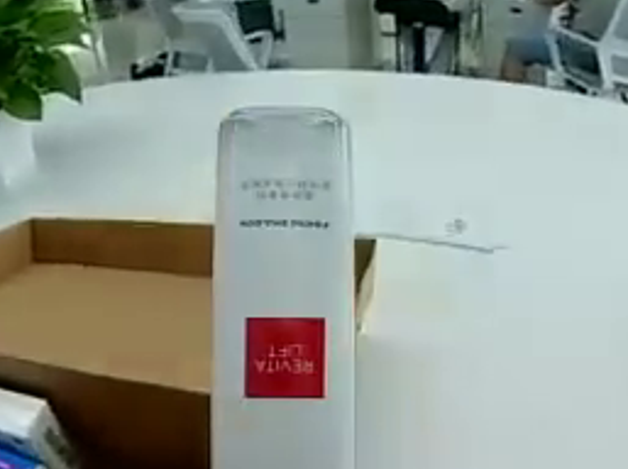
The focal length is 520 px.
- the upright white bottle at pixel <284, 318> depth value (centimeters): 9.3
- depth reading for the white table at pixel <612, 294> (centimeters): 40.3
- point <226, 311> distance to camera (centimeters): 9.4
